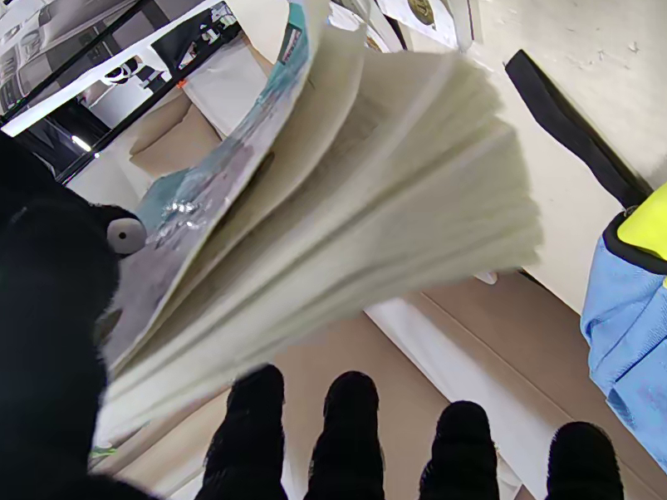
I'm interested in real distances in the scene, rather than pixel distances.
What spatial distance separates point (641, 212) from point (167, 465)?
2.038 ft

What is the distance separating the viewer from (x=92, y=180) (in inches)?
38.64

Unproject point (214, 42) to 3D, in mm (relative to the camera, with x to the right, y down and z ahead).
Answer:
(-286, -504, 1124)

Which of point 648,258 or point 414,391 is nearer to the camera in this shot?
point 648,258

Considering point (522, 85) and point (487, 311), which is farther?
point (487, 311)

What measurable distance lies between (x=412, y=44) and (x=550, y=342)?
370mm

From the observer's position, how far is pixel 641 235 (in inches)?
8.03

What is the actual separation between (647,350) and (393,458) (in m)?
0.38

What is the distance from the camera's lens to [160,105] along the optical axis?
1084 mm

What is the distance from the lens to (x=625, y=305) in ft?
0.78

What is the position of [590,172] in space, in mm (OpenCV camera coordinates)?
(166, -50, 283)

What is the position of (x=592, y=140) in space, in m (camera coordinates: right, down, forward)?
(0.146, -0.061, 0.247)

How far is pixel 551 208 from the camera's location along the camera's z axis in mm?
363

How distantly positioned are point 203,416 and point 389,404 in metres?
0.26

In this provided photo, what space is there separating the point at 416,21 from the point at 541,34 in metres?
0.11

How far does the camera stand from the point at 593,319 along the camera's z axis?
26.5cm

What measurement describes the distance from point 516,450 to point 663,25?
45.4 cm

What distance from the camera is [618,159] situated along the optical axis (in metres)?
0.25

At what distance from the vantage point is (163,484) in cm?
59.1

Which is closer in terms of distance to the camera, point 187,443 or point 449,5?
point 449,5

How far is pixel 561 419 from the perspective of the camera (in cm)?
47.0
